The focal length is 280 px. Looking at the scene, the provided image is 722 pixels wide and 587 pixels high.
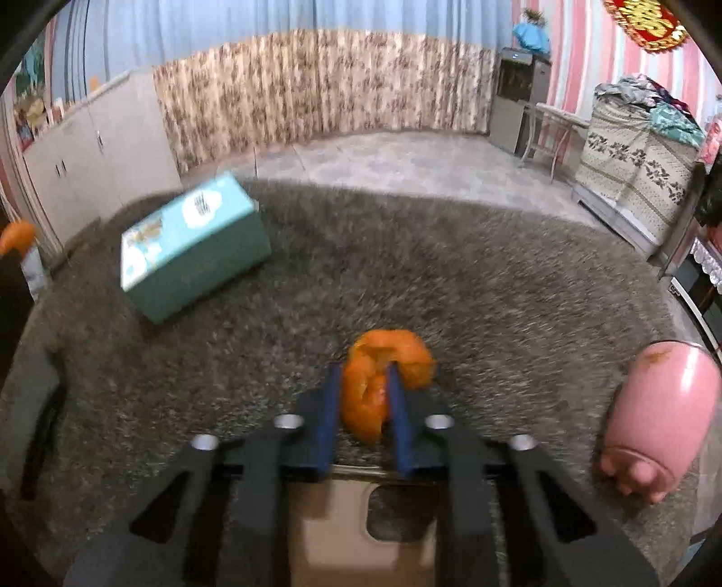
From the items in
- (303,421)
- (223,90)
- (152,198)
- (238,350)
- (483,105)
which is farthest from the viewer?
(483,105)

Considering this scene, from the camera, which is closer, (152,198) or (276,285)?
(276,285)

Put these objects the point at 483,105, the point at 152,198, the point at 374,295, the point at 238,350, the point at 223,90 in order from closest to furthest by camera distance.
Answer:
the point at 238,350 → the point at 374,295 → the point at 152,198 → the point at 223,90 → the point at 483,105

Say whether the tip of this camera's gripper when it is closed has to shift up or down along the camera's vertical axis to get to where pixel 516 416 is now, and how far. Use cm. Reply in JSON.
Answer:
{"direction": "down", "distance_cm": 2.6}

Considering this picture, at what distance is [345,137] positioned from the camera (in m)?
2.026

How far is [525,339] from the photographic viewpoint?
0.147 meters

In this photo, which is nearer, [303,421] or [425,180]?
[303,421]

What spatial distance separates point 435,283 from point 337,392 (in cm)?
10.5

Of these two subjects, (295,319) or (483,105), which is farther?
(483,105)

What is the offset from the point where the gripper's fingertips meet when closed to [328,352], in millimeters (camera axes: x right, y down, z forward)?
(-19, -6, 19)

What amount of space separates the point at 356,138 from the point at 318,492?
7.656 ft

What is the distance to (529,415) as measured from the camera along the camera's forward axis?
0.118 metres

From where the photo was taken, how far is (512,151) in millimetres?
1982

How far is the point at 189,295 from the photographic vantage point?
15.9 centimetres

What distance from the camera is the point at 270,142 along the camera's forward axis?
184.4 cm

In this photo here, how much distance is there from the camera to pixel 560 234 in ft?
0.662

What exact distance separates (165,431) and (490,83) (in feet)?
9.843

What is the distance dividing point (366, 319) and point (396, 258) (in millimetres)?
51

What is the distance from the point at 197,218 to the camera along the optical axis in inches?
6.00

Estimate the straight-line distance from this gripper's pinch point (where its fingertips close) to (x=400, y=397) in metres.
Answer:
0.040

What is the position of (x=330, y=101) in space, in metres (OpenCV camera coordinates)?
(-0.249, -1.513, 1.767)

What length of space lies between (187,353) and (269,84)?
2.126 meters

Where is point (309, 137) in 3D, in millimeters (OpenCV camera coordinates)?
(-421, -1261, 1934)

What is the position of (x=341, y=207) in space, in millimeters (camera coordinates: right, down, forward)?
(-17, -74, 224)

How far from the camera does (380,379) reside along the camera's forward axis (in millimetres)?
108

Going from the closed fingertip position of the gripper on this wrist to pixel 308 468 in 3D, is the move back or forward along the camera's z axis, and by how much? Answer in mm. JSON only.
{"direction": "back", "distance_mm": 68}

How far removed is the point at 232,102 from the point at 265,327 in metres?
2.123
